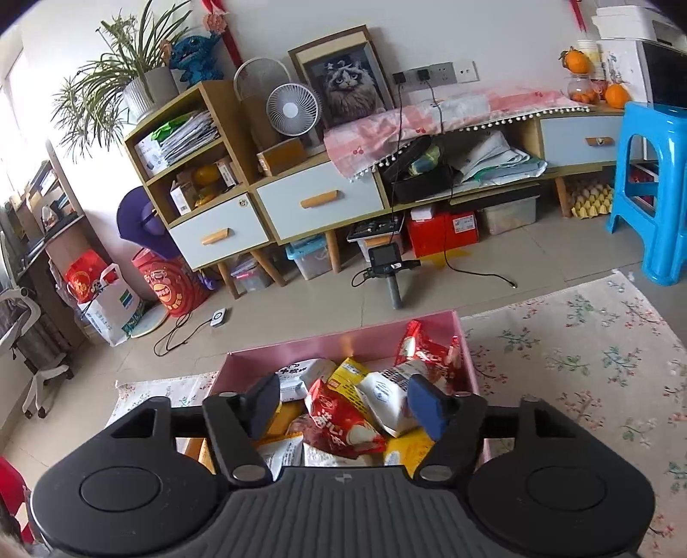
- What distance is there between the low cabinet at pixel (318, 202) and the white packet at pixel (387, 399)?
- 82 centimetres
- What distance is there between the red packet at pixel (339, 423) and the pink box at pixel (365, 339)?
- 11 centimetres
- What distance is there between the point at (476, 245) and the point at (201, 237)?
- 95 centimetres
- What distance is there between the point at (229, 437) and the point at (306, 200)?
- 95 centimetres
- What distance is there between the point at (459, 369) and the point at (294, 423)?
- 15 centimetres
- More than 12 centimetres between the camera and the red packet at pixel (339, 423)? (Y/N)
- Y
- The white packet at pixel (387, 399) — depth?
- 21 centimetres
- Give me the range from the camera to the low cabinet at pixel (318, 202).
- 94 centimetres
